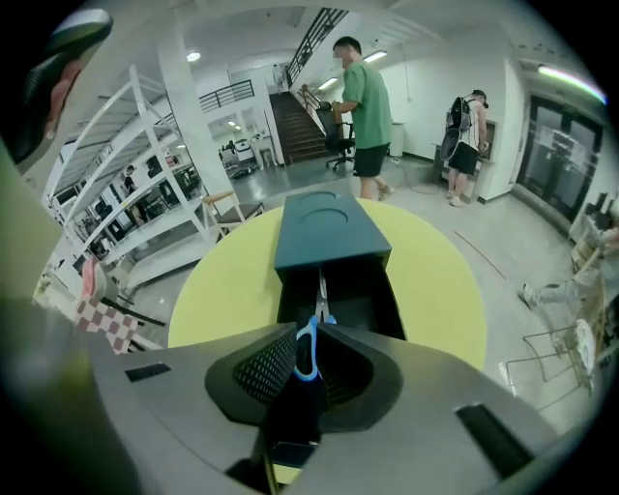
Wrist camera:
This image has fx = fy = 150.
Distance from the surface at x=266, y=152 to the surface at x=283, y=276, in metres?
3.72

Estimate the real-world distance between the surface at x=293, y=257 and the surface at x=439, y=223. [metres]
1.80

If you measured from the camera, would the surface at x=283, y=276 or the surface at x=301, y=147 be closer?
surface at x=283, y=276

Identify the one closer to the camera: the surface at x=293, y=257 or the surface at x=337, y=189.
surface at x=293, y=257

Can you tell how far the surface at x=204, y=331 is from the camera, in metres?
0.19

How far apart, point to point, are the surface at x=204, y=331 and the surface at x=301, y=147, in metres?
3.62

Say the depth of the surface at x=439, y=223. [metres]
1.24

